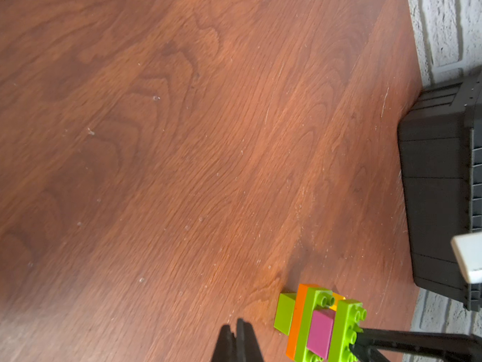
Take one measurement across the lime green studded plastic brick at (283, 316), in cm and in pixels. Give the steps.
True size: about 3.6 cm
Edge pixels: (281, 331), (288, 293)
Apparent size = sqrt((288 - 281)^2 + (331 - 293)^2) = 39 px
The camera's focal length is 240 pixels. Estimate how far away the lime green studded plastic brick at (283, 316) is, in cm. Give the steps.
Depth = focal length * true size / apparent size = 240 * 3.6 / 39 = 22.2 cm
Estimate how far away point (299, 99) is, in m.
0.245
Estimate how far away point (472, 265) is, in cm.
17.9
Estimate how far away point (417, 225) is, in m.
0.488
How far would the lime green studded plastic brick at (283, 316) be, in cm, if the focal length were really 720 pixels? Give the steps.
Depth = focal length * true size / apparent size = 720 * 3.6 / 39 = 66.5 cm
